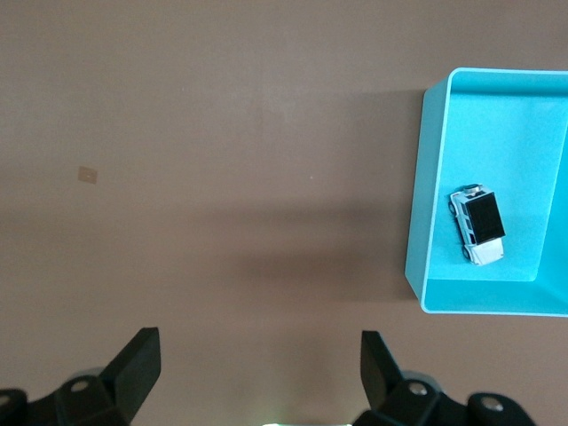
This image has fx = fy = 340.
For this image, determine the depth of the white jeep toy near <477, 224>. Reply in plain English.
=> From where the picture was taken, the white jeep toy near <477, 224> is about 496 mm away.
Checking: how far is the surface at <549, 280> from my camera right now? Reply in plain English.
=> Relative to the camera, the surface at <549, 280> sits at a depth of 536 mm.
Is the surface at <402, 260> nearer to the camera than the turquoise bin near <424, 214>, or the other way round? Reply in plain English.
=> Looking at the turquoise bin near <424, 214> and the surface at <402, 260>, what sits nearer the lens is the turquoise bin near <424, 214>.
